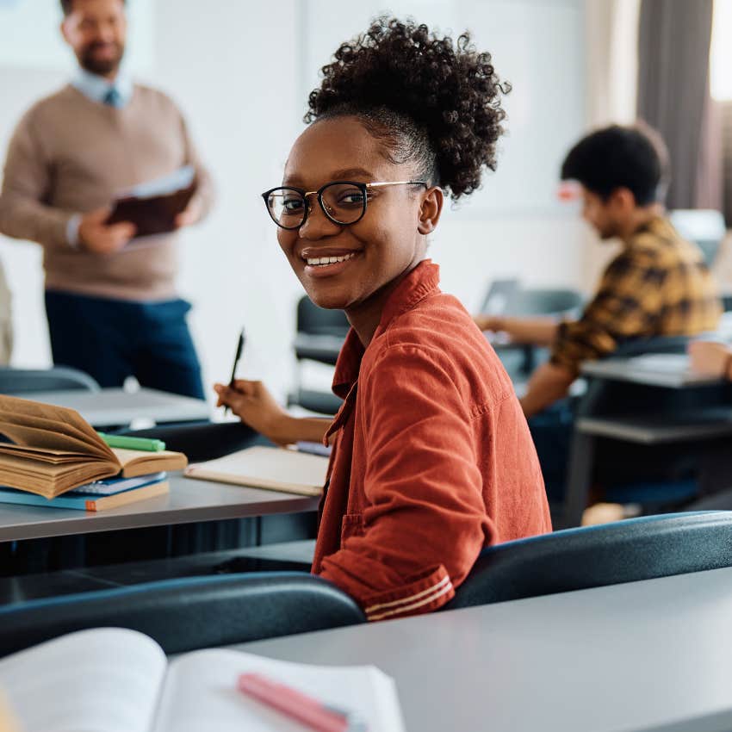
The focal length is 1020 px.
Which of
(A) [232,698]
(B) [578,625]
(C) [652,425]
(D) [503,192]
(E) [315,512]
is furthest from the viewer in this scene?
(D) [503,192]

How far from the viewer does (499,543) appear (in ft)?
3.53

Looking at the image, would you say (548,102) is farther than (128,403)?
Yes

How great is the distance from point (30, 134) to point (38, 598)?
7.45 ft

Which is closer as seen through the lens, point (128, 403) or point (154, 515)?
point (154, 515)

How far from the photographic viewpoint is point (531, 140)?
6.82 metres

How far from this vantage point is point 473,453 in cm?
107

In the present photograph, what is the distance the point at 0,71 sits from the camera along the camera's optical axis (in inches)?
200

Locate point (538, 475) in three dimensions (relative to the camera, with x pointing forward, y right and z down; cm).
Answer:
(125, 21, 13)

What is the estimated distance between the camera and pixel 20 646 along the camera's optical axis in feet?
2.68

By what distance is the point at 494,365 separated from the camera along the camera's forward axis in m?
1.17

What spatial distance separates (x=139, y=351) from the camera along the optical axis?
337cm

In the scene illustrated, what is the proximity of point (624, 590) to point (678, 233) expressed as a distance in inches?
99.5

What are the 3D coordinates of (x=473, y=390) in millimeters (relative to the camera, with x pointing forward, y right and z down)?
(1098, 115, 26)

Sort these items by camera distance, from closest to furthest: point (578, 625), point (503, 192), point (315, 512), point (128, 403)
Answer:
1. point (578, 625)
2. point (315, 512)
3. point (128, 403)
4. point (503, 192)

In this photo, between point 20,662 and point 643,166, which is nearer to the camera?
point 20,662

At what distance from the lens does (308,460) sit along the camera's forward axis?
5.63ft

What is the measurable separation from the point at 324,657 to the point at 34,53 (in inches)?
193

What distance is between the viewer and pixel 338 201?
1.25 meters

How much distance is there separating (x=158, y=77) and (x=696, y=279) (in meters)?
3.43

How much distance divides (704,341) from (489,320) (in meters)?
0.84

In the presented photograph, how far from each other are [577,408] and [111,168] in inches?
69.2

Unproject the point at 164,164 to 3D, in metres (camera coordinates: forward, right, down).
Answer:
(3.57, -0.70, -0.70)
